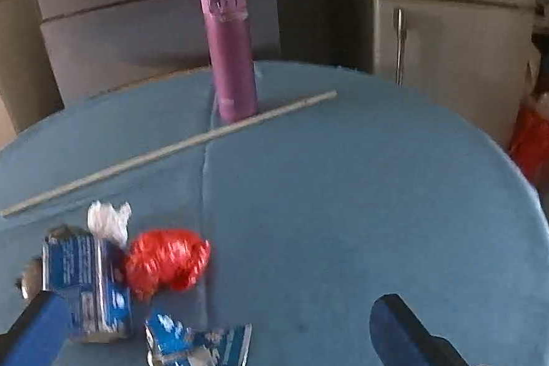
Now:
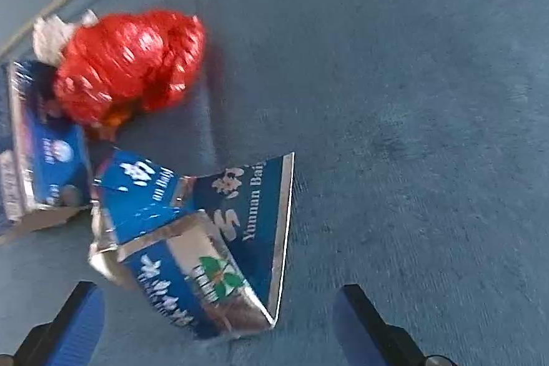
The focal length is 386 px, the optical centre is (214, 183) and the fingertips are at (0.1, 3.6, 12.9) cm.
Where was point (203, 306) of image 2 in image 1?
out of view
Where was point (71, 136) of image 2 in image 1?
[124, 293]
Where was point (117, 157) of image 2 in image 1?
[155, 313]
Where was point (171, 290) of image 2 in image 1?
out of view
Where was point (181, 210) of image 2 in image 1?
[191, 345]
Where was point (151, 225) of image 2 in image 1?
[178, 349]
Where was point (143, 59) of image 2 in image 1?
[177, 261]
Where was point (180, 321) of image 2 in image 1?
out of view
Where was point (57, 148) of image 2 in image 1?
[118, 299]
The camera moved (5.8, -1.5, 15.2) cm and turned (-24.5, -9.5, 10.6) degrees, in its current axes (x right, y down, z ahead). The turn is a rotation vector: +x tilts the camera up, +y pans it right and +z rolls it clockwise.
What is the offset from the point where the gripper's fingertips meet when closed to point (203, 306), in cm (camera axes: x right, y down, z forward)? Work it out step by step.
In image 1: out of view, so can't triangulate
Depth: about 13.5 cm
Right of the camera: about -0.4 cm
Down from the camera: about 4.5 cm
Offset = (right, down, depth) - fingertips = (-0.4, 4.5, 13.5) - (0.1, 3.6, 12.9) = (-0.5, 0.9, 0.6) cm
If I closed now, would that point be between the fingertips? yes
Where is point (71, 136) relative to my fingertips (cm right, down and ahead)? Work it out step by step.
In image 1: (124, 293)
Lens distortion: small
Without the rotation = (124, 293) rotated by (24.5, 9.5, -10.6) degrees = (197, 133)
Shift in x = 197 - 71 = 126 px
Pixels from centre = 197 - 214 = -17 px
Depth = (focal length * move right - pixels from centre * move ahead) / shift = (386 * 5.8 - (-17) * 15.2) / 126 = (2238.8 - (-258.4)) / 126 = 2497.2 / 126 = 19.8 cm
Right of the camera: about -7.8 cm
Down from the camera: about -2.6 cm
Offset = (right, down, depth) - fingertips = (-7.8, -2.6, 19.8) - (0.1, 3.6, 12.9) = (-7.9, -6.2, 6.9) cm
If I closed now, would that point be between the fingertips? no
